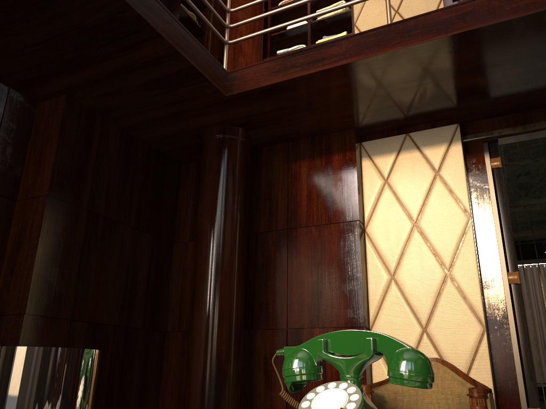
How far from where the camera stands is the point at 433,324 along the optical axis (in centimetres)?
250

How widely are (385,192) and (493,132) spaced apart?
715 millimetres

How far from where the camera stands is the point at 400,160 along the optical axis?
287 cm

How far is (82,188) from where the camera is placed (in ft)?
8.77

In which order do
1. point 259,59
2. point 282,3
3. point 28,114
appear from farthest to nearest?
point 282,3 → point 259,59 → point 28,114

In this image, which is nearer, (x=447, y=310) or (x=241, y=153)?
(x=447, y=310)

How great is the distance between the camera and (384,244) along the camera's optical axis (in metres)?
2.75

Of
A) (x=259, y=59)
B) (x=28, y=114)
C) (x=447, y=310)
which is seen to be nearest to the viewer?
(x=447, y=310)

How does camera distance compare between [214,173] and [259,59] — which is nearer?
[214,173]

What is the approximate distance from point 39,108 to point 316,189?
1.70 m

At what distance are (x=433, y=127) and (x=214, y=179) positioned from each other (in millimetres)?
1374

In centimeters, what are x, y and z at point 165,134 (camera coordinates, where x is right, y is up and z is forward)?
(-71, 46, 310)

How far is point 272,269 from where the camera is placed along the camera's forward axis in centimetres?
293

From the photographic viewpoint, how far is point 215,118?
2.90 metres

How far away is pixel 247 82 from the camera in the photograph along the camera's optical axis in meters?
2.63

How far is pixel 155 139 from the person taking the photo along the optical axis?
3176 mm

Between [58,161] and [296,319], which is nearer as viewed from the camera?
[58,161]

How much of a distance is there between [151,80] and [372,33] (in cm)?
117

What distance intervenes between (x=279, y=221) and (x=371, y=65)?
112cm

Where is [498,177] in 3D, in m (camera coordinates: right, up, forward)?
(1.31, 0.16, 2.75)

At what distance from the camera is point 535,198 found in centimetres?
395

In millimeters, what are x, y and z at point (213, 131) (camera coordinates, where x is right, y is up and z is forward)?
(-374, 461, 2974)

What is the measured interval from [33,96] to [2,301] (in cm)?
115
